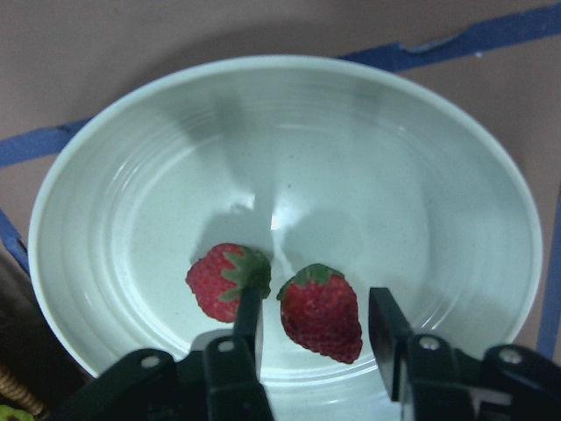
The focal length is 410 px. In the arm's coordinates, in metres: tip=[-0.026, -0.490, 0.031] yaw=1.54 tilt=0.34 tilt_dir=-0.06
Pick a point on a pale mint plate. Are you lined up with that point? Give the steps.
Pale mint plate: at (307, 160)
Where the gripper would land: (316, 308)
Offset right in the picture ~ -0.004 m
Offset up in the picture ~ 0.053 m
Picture right, in the arm's axes = (cos(yaw), sin(yaw)) = (cos(1.54), sin(1.54)) = (0.031, 1.000)
Picture up, in the arm's axes = (-sin(yaw), cos(yaw)) = (-1.000, 0.031)
Move = offset right * picture right + offset up * picture up = -0.004 * (0.031, 1.000) + 0.053 * (-1.000, 0.031) = (-0.053, -0.002) m
Target = tip + move = (-0.026, -0.490) + (-0.053, -0.002) = (-0.079, -0.492) m
Length of the move = sqrt((-0.053)**2 + (-0.002)**2) = 0.053 m
Lined up (within 0.02 m)? 0.053 >= 0.02, so no
